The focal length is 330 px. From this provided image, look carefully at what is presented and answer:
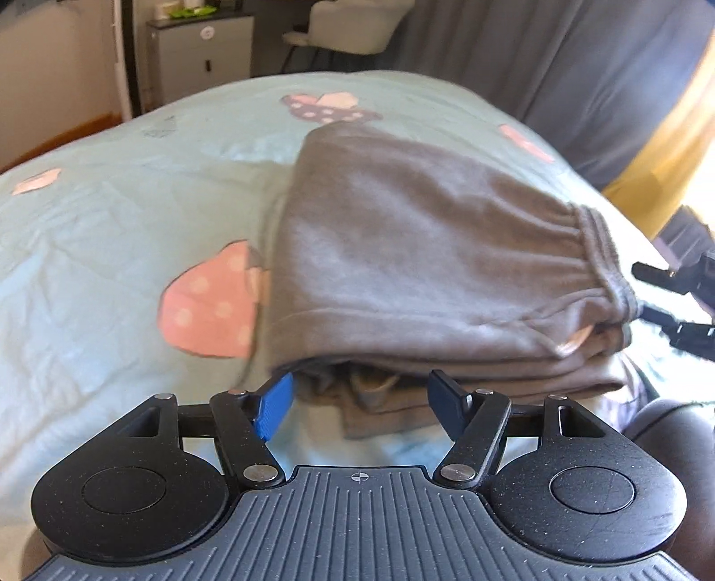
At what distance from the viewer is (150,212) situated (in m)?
0.28

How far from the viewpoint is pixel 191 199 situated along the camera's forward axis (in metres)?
0.29

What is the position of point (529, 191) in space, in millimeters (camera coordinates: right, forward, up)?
(166, 287, 100)

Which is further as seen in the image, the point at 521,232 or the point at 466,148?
the point at 466,148

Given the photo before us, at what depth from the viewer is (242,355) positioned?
0.710 feet

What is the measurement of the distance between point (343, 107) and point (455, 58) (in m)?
1.24

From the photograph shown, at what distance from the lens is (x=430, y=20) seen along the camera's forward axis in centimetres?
122.3

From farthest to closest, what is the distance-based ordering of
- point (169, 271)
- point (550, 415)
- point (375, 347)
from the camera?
point (169, 271) > point (375, 347) > point (550, 415)

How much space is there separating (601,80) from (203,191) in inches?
53.30

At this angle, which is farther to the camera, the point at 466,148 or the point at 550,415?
the point at 466,148

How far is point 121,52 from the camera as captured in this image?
2.886 feet

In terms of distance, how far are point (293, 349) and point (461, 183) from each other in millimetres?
204

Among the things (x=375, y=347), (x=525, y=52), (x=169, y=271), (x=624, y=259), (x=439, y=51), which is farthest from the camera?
(x=439, y=51)

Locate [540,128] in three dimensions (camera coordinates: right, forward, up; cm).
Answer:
(74.7, 111.5, 68.2)

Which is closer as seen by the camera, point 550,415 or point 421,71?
point 550,415

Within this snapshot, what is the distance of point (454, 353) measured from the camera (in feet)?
0.60

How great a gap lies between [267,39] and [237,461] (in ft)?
5.66

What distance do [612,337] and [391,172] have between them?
0.24m

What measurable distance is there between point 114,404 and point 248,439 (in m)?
0.17

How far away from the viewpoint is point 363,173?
0.835 ft

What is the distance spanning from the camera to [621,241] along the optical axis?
0.44m

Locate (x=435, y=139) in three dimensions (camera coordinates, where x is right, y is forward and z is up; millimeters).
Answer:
(116, 461, 234)

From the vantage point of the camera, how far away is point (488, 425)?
0.08 m
